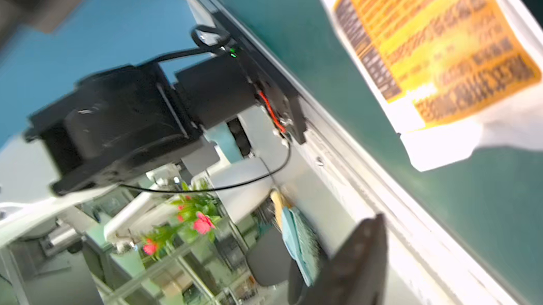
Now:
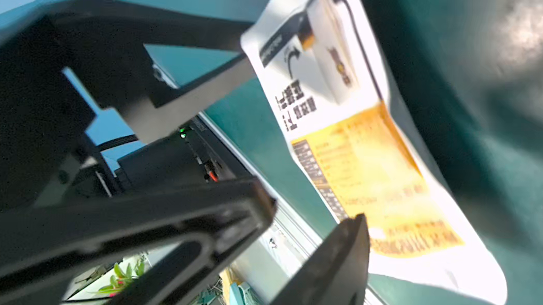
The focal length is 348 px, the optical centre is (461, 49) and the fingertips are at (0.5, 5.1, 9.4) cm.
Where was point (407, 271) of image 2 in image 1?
[462, 141]
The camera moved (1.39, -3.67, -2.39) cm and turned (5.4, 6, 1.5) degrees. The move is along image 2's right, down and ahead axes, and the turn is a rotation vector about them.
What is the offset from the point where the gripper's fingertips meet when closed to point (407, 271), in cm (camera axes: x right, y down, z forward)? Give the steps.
Match in image 1: (462, 141)
Lens distortion: small, but non-square pixels can throw off triangulation
Estimated depth ≈ 14.0 cm
Right of the camera ≈ -2.2 cm
Down from the camera ≈ 8.4 cm
Offset = (right, down, depth) - fingertips = (-2.2, 8.4, 14.0) - (0.5, 5.1, 9.4) = (-2.7, 3.3, 4.6) cm
Between the fingers? no
